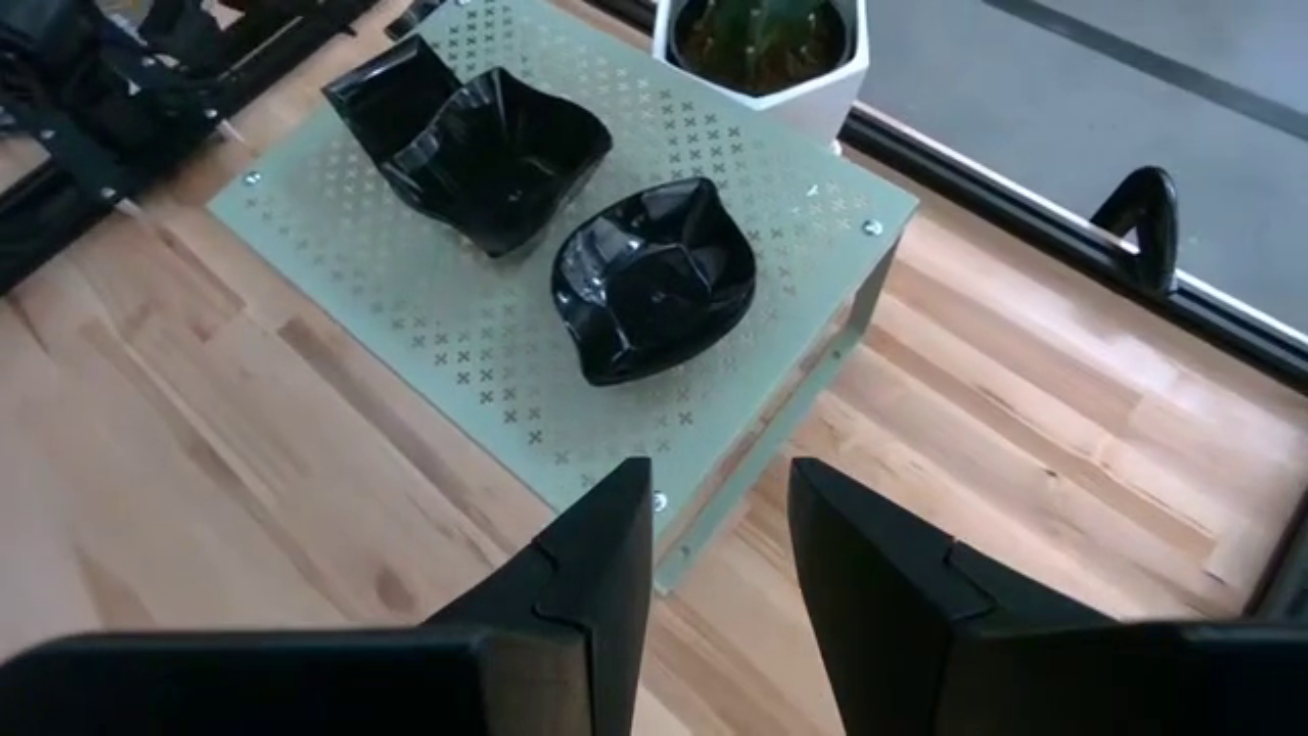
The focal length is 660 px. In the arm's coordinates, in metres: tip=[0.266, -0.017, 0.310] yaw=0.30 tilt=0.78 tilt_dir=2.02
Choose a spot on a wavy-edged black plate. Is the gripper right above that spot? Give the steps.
Wavy-edged black plate: at (657, 272)
Going straight down, the gripper lands at: (762, 605)
Error right in the image ≈ -0.037 m
Error up in the image ≈ 0.130 m
Image right, in the arm's axes = (cos(yaw), sin(yaw)) = (cos(0.30), sin(0.30)) = (0.955, 0.296)
Image up, in the arm's axes = (-sin(yaw), cos(yaw)) = (-0.296, 0.955)
Move = error right * image right + error up * image up = -0.037 * (0.955, 0.296) + 0.130 * (-0.296, 0.955) = (-0.074, 0.113) m
Goal = tip + move = (0.266, -0.017) + (-0.074, 0.113) = (0.192, 0.096) m
Distance to move = sqrt((-0.074)^2 + 0.113^2) = 0.135 m
Lined up (within 0.02 m)? 0.135 >= 0.02, so no
